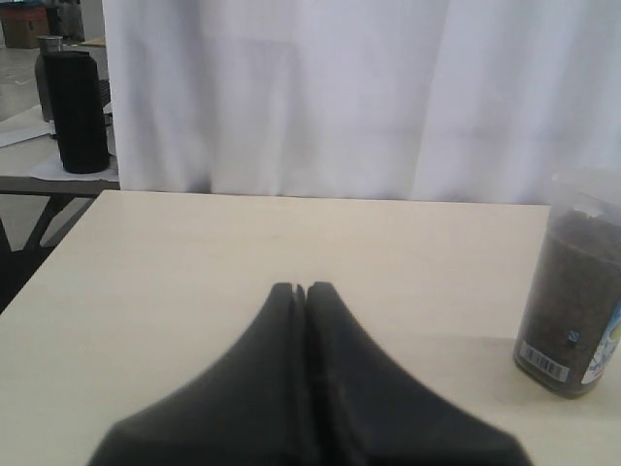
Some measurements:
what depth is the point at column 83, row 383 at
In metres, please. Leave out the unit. 0.357
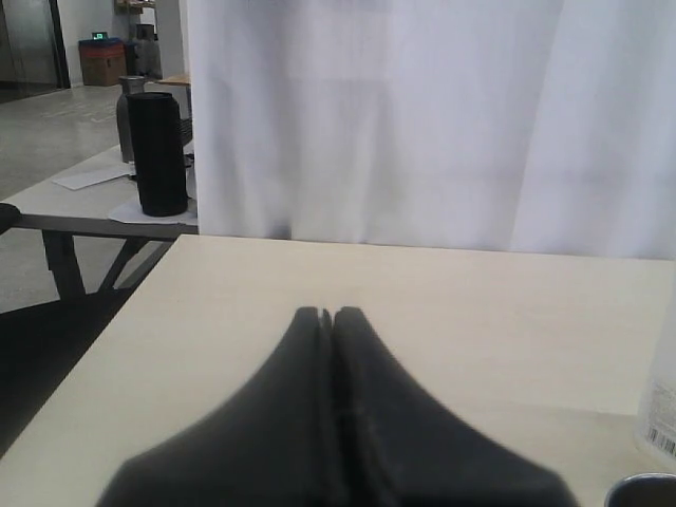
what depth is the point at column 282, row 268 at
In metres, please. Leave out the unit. 0.615
